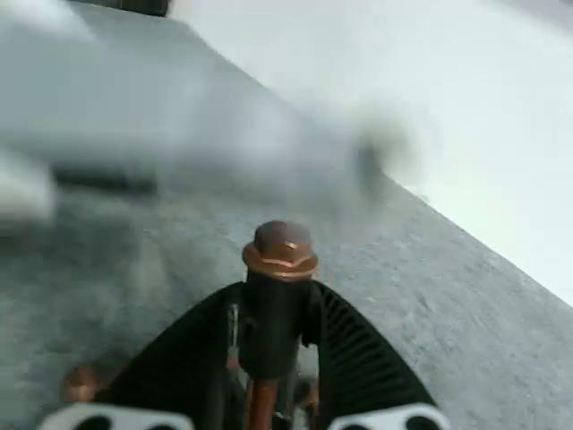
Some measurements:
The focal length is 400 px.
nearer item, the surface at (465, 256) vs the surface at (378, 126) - The surface at (465, 256)
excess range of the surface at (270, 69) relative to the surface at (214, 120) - 5.8 inches
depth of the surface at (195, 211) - 11.2 inches
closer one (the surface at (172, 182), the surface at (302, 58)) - The surface at (172, 182)
